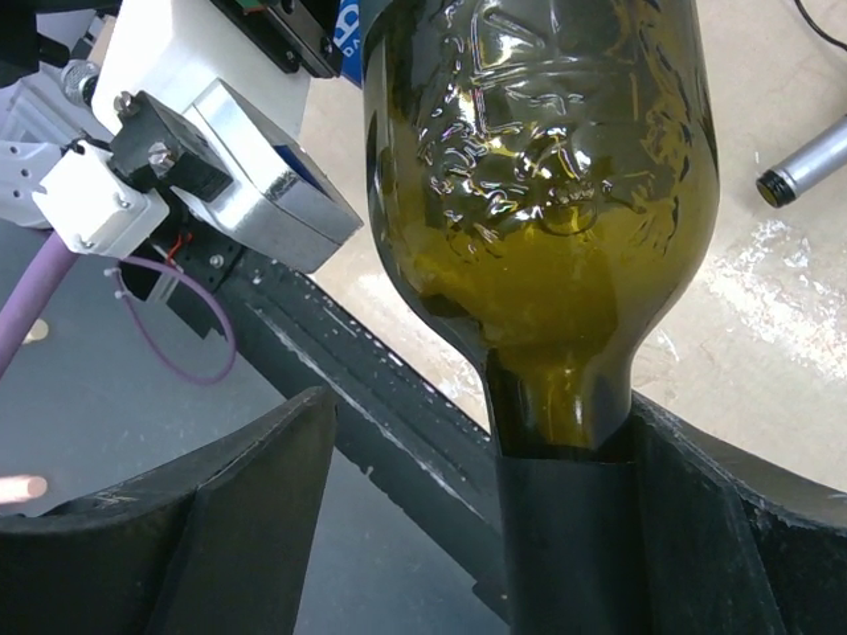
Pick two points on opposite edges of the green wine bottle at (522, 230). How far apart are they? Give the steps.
Real size ~ 7.1 cm
Edge pixels: (372, 230), (711, 230)
Apparent size = 711 - 372 = 339 px
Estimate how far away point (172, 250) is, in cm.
61.2
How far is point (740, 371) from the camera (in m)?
0.465
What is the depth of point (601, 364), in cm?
11.7
